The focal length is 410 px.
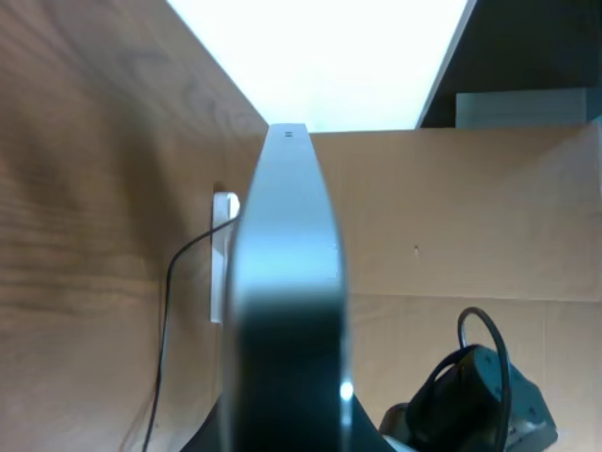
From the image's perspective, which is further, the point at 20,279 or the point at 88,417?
the point at 88,417

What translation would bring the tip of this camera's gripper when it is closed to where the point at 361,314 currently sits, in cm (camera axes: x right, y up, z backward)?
(15.6, -19.1, -94.5)

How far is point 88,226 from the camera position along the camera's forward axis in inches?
14.16

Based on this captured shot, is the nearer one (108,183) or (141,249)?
(108,183)

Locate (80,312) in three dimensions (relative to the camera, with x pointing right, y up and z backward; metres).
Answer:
(-0.191, -0.075, -0.349)

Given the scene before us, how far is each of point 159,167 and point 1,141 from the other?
220mm

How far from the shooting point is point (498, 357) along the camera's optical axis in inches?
11.46

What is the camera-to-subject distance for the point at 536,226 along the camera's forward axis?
0.964 metres

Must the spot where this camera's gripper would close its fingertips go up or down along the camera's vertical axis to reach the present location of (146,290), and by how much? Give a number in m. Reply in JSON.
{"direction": "down", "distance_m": 0.040}

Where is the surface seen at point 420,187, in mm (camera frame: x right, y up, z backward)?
(300, 96, -1026)

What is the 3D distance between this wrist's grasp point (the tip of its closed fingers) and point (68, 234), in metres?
0.306

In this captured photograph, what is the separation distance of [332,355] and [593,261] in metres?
1.111

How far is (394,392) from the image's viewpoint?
1013mm

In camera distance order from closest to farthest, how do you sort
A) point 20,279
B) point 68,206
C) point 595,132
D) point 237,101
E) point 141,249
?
point 20,279 → point 68,206 → point 141,249 → point 237,101 → point 595,132

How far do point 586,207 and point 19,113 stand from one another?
108.4 centimetres

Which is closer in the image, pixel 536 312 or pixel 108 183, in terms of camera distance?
pixel 108 183

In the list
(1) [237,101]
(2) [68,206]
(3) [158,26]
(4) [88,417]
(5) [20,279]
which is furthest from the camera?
(1) [237,101]

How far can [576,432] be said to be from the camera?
925 mm

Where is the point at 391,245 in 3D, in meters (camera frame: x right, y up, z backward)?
(0.229, -0.049, -1.034)

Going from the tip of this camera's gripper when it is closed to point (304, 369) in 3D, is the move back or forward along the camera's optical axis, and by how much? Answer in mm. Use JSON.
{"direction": "back", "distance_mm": 46}

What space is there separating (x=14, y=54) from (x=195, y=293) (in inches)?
15.27

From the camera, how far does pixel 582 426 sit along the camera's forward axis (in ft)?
3.029

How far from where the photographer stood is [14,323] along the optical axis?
0.919 ft

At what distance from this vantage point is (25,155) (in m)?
0.289

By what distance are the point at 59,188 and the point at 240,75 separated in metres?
0.489

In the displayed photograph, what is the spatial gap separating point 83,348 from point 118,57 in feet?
0.917

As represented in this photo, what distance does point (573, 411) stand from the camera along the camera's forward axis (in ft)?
3.048
